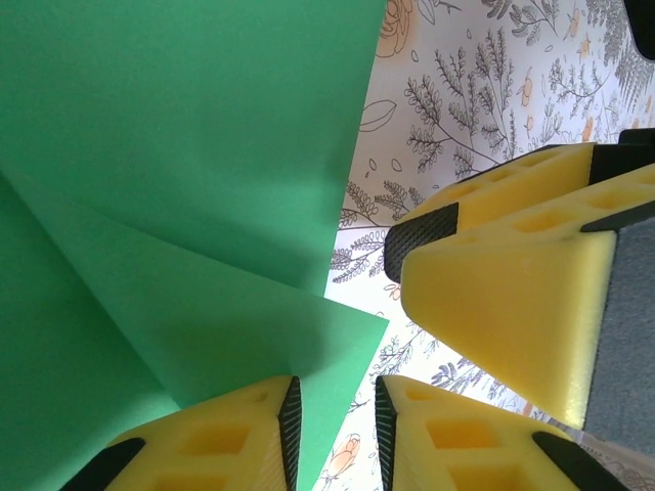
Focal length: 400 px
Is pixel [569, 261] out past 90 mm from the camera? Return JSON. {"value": false}
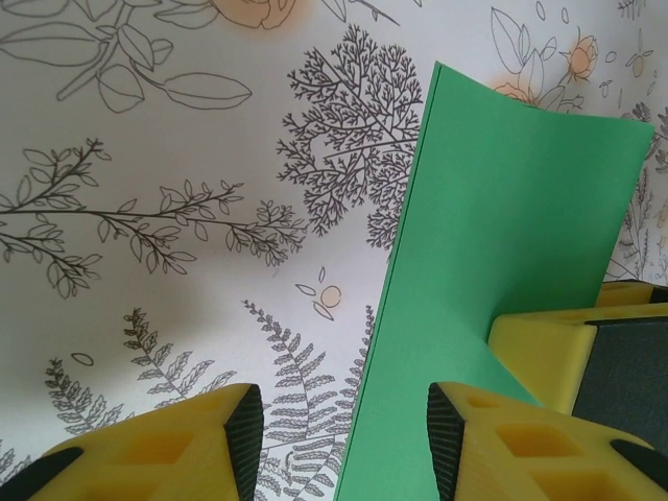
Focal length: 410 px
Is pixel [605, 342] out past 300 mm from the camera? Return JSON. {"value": false}
